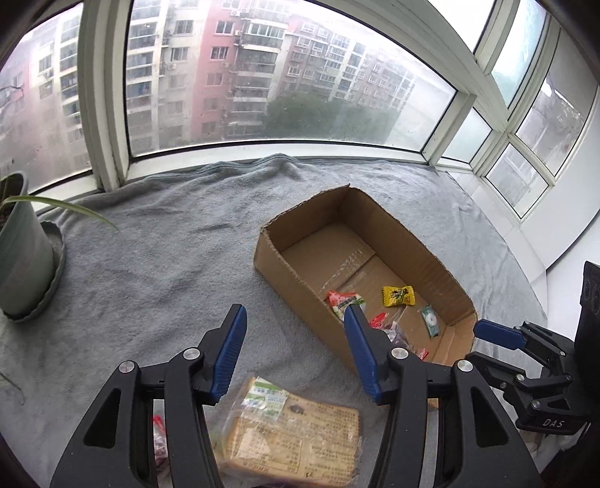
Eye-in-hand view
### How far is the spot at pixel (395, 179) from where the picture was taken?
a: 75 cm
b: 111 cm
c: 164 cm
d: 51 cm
d

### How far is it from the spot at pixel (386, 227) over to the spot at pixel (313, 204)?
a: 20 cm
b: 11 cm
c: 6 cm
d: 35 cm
b

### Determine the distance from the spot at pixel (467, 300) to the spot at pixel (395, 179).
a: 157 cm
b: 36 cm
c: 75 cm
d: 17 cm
b

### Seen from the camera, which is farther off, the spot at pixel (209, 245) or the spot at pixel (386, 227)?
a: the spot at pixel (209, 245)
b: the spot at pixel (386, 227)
b

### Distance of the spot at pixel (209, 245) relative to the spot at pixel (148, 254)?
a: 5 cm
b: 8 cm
b

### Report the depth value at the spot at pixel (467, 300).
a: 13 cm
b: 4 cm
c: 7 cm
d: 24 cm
d

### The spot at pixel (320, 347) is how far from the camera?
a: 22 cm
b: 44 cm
a

